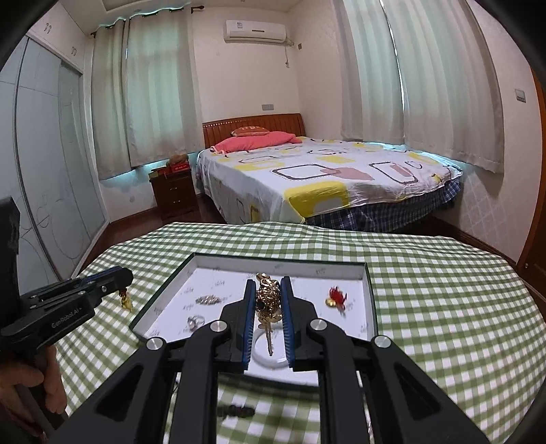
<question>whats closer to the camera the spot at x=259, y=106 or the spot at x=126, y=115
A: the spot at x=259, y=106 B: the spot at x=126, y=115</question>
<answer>B: the spot at x=126, y=115</answer>
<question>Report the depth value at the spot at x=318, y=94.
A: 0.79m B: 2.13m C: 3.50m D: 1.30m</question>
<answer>B: 2.13m</answer>
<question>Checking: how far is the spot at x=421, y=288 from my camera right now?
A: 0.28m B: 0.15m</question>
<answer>A: 0.28m</answer>
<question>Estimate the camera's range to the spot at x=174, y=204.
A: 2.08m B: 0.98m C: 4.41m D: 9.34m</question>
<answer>A: 2.08m</answer>
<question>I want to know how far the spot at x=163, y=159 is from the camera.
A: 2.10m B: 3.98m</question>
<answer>A: 2.10m</answer>
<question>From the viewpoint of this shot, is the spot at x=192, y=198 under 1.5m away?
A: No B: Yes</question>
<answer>A: No</answer>
